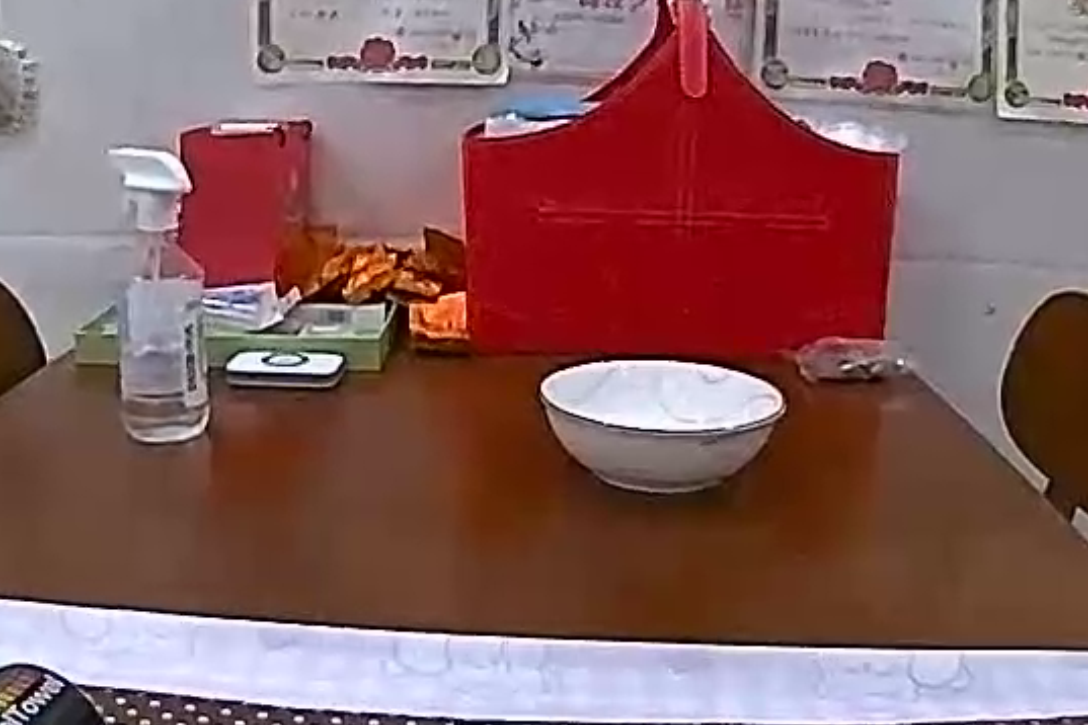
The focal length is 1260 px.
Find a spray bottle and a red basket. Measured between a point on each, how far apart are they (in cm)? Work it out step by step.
Spray bottle: at (163, 288), depth: about 89.8 cm
Red basket: at (669, 225), depth: about 114.8 cm
Difference in the image plane: about 41.2 cm
Depth difference = 114.8 - 89.8 = 25.0 cm
Straight-line distance = sqrt(difference in the image plane^2 + depth difference^2) = sqrt(41.2^2 + 25.0^2) = 48.2 cm
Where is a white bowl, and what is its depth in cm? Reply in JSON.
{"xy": [625, 426], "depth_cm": 80.2}
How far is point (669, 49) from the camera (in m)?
1.097
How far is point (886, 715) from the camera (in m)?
0.556
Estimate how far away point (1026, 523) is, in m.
0.792
